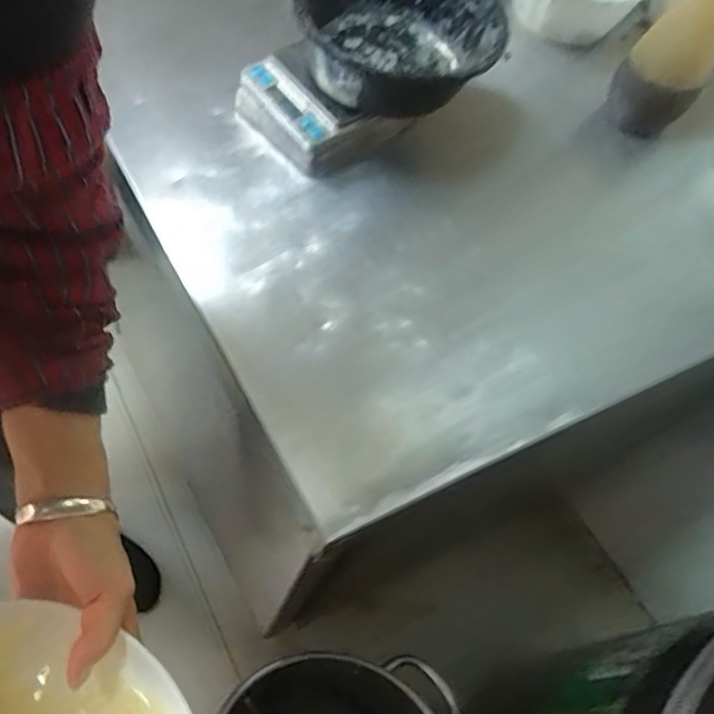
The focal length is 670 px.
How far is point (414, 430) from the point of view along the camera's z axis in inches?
18.61

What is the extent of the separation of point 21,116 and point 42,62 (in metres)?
0.025

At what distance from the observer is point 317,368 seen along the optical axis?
0.493 meters

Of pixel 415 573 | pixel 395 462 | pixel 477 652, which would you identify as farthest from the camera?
pixel 415 573

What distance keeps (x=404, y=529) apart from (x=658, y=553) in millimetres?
451

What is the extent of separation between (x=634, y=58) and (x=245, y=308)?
1.405ft

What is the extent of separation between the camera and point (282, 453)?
443 millimetres

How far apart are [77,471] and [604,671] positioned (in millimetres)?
589

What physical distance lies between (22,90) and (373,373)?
296 mm

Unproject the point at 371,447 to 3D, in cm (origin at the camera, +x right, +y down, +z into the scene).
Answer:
(0.7, 6.3, 46.3)

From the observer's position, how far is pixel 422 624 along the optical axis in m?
1.262

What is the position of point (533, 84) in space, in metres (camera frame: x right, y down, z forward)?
(0.180, -0.287, 0.771)

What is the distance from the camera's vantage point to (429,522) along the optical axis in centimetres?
139.6

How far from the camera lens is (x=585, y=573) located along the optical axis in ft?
4.766

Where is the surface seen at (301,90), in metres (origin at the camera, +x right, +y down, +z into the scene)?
(-0.049, -0.219, 0.564)

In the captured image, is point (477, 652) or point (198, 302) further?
point (477, 652)

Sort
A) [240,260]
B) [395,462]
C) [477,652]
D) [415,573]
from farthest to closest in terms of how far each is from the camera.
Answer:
[415,573] > [477,652] > [240,260] > [395,462]

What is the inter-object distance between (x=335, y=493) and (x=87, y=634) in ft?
0.568

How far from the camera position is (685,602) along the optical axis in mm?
1289

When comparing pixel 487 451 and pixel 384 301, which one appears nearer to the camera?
pixel 487 451

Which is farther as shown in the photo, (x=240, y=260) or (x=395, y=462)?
(x=240, y=260)

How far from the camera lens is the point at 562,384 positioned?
0.512 m

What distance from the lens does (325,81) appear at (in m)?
0.566
